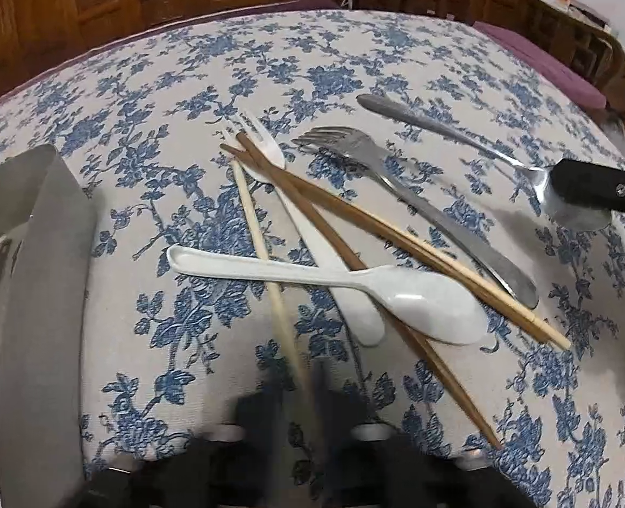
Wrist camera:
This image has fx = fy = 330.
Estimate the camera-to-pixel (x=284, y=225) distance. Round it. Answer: ~17 centimeters
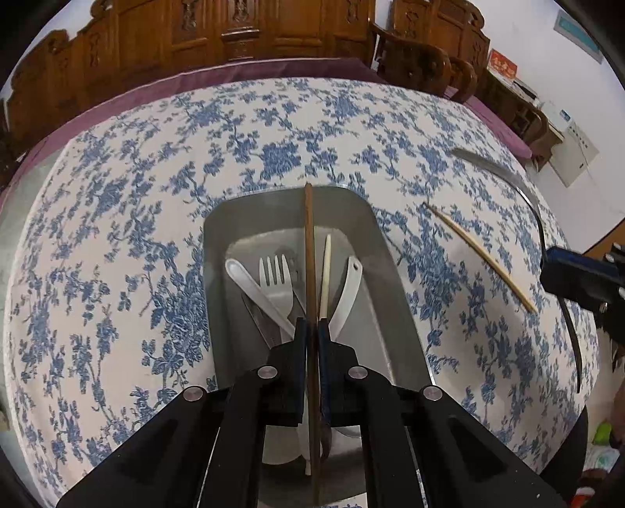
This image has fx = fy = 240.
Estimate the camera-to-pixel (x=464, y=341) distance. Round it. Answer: ~19 centimeters
